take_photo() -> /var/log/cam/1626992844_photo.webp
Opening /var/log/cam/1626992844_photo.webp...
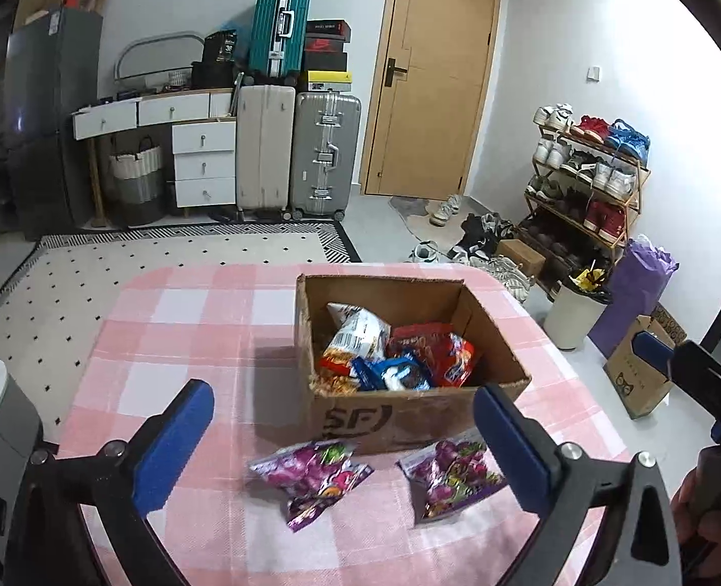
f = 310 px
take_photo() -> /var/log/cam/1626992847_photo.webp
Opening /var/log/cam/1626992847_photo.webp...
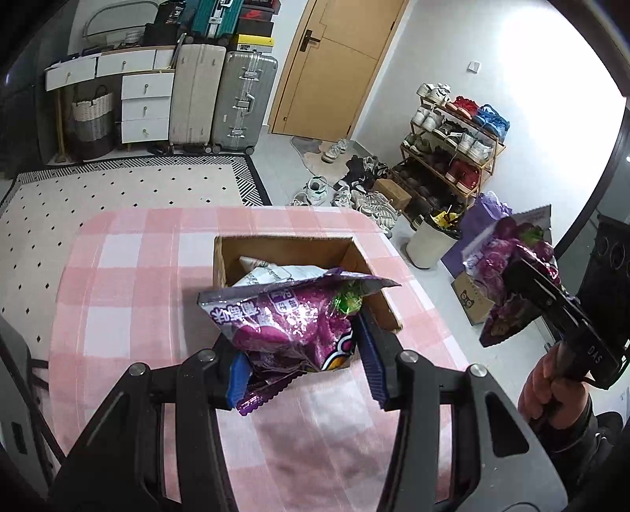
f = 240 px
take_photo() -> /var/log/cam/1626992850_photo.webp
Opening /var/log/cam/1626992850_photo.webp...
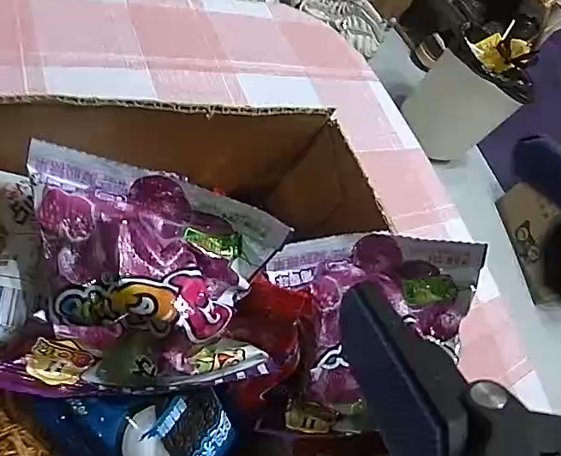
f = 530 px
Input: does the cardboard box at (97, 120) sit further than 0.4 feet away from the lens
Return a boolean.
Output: True
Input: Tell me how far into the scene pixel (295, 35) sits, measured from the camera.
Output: ~1.7 feet.
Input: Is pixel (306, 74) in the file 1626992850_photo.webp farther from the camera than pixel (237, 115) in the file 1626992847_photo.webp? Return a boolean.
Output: False
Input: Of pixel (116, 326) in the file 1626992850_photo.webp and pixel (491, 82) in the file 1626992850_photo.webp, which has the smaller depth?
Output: Pixel (116, 326) in the file 1626992850_photo.webp.
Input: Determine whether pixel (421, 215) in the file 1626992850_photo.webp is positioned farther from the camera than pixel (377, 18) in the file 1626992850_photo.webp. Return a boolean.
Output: False
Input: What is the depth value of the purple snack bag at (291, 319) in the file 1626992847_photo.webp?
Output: ~0.3 feet.
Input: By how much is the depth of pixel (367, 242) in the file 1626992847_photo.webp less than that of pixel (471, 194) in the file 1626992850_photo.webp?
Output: 3.5 feet.
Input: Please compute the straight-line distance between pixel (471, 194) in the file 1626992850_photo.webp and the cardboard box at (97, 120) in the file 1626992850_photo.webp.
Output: ~5.5 feet.
